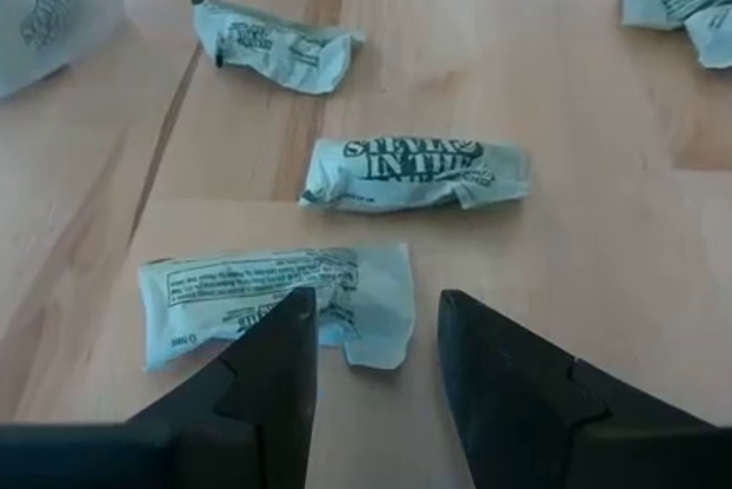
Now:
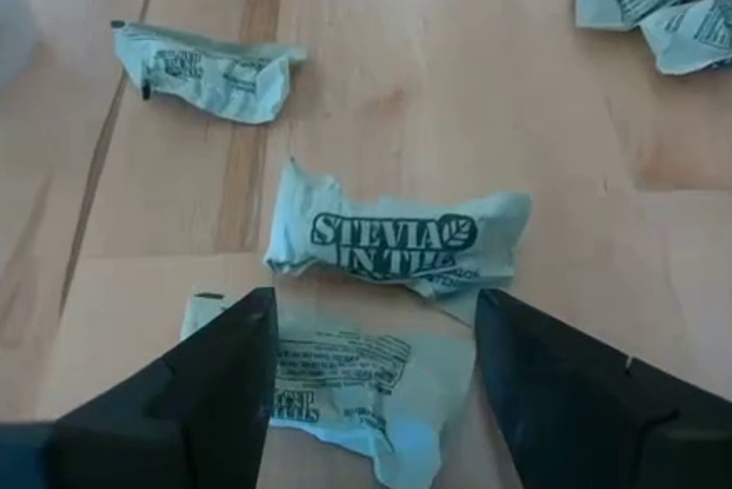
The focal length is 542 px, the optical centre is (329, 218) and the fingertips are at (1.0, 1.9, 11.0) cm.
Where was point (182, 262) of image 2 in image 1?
[241, 206]
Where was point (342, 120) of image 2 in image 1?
[396, 96]
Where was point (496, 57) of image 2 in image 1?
[544, 48]
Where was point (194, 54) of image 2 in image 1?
[265, 28]
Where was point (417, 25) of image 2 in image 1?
[471, 18]
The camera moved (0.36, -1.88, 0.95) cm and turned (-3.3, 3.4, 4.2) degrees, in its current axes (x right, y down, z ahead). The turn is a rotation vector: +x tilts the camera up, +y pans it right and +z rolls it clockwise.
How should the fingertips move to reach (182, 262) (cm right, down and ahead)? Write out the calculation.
In image 1: (241, 206)
Lens distortion: small
Without the rotation = (241, 206) rotated by (3.3, -3.4, -4.2) degrees = (206, 182)
Disparity in y = 182 − 262 = -80 px
Pixels from centre = 182 − 218 = -36 px
Depth = (focal length × move down − pixels from centre × move ahead) / disparity = (542 × (-1.88) − (-36) × 0.95) / (-80) = (-1018.96 − (-34.2)) / (-80) = -984.76 / (-80) = 12.3 cm
Right of the camera = (x − centre x) × depth / focal length = (182 − 329) × 12.3 / 542 = -3.3 cm
Down from the camera = (y − centre y) × depth / focal length = (262 − 218) × 12.3 / 542 = 1.0 cm
Offset = (right, down, depth) − fingertips = (-3.3, 1.0, 12.3) − (1.0, 1.9, 11.0) = (-4.3, -0.9, 1.3) cm
Between the fingers? no
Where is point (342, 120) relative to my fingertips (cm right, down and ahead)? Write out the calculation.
In image 1: (396, 96)
Lens distortion: small
Without the rotation = (396, 96) rotated by (3.3, -3.4, -4.2) degrees = (354, 60)
Disparity in y = 60 − 120 = -60 px
Pixels from centre = 60 − 218 = -158 px
Depth = (focal length × move down − pixels from centre × move ahead) / disparity = (542 × (-1.88) − (-158) × 0.95) / (-60) = (-1018.96 − (-150.1)) / (-60) = -868.86 / (-60) = 14.5 cm
Right of the camera = (x − centre x) × depth / focal length = (342 − 329) × 14.5 / 542 = 0.3 cm
Down from the camera = (y − centre y) × depth / focal length = (120 − 218) × 14.5 / 542 = -2.6 cm
Offset = (right, down, depth) − fingertips = (0.3, -2.6, 14.5) − (1.0, 1.9, 11.0) = (-0.7, -4.5, 3.5) cm
Between the fingers? no
